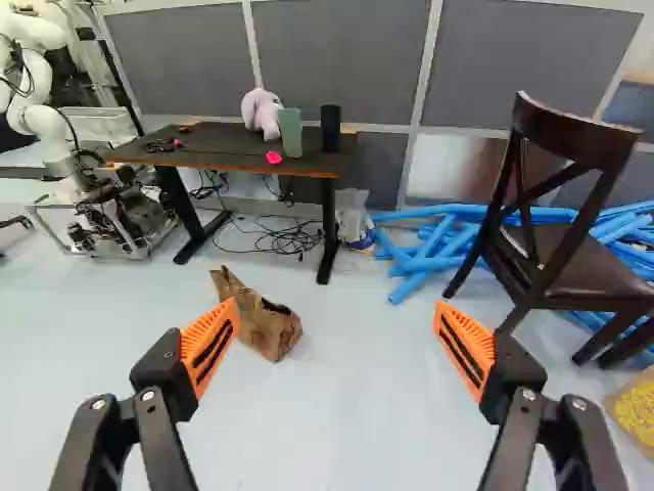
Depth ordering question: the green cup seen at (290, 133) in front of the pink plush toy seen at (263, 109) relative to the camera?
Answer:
Yes.
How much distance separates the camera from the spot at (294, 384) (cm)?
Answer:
Approximately 95.8 cm.
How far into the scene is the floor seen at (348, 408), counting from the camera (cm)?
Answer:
Approximately 89.3 cm.
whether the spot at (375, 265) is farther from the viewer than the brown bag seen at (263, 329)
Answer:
Yes.
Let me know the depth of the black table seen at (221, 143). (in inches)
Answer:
Approximately 45.4 in.
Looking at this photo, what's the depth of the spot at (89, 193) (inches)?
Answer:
Approximately 48.5 in.
